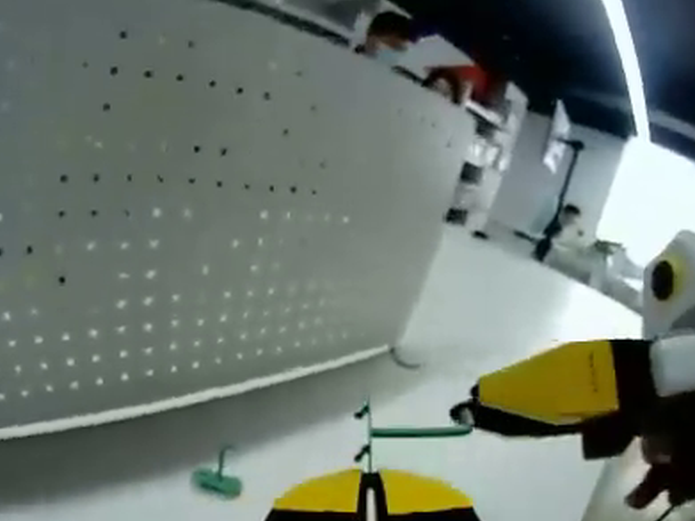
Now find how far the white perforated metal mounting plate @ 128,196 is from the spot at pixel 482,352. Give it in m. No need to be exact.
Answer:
Close to 0.6 metres.
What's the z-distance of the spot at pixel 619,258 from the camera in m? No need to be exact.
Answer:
That's 3.0 metres.
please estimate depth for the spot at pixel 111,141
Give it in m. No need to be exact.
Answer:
Roughly 0.2 metres from the viewpoint.
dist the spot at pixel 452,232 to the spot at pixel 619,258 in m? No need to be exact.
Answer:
Best guess: 2.5 metres.
